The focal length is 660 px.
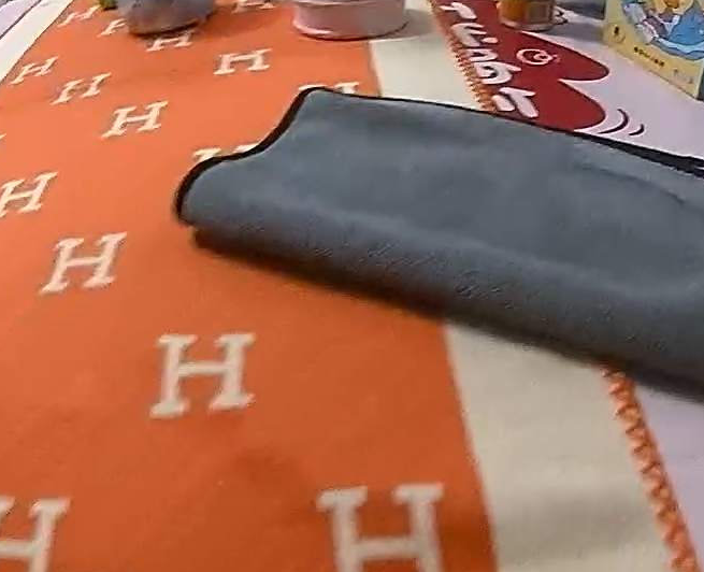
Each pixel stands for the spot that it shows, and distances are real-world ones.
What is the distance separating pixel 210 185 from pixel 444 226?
124 millimetres

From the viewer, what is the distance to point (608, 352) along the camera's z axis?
271 mm

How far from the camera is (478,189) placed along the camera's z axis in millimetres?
357

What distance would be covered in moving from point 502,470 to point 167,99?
0.40m

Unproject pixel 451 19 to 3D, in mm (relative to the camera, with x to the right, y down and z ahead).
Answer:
(95, -262, 601)

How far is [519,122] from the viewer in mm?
420

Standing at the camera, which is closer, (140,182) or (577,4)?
(140,182)

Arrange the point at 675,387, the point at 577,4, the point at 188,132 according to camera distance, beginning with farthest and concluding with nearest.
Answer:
the point at 577,4 → the point at 188,132 → the point at 675,387

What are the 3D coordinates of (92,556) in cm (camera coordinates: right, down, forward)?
(-9.9, 9.9, 22.0)

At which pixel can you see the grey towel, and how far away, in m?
[489, 232], 0.323 m

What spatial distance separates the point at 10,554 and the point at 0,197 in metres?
0.29

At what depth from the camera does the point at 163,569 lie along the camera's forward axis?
0.706 feet

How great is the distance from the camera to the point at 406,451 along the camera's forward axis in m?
0.25

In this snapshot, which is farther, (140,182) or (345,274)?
(140,182)

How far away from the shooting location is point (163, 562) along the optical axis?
0.22 metres

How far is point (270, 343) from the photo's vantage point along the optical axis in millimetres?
295

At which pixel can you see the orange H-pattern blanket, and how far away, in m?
(94, 439), 0.261 m

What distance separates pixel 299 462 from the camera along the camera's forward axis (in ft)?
0.81

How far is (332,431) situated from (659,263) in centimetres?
17.8
